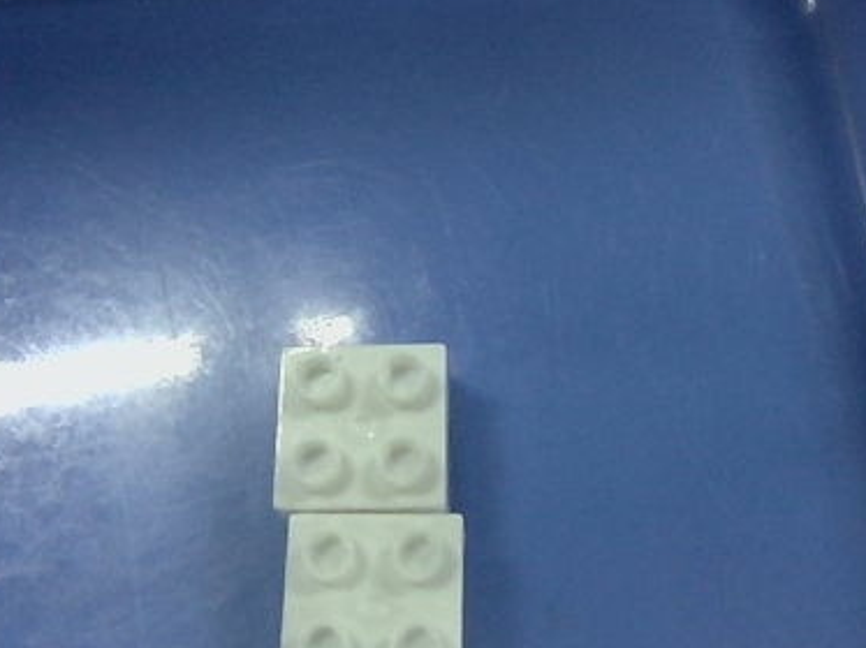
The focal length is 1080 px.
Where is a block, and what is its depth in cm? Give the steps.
Position in the image: (371, 616)
Opposite edges: (283, 606), (461, 606)
Span in the image = 461 - 283 = 178 px
Actual span ≈ 3.1 cm
Depth = focal length × actual span / span in the image = 1080 × 3.1 / 178 = 18.8 cm
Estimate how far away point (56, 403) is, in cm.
22.3
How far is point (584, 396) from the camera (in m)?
0.224
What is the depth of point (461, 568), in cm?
20.1
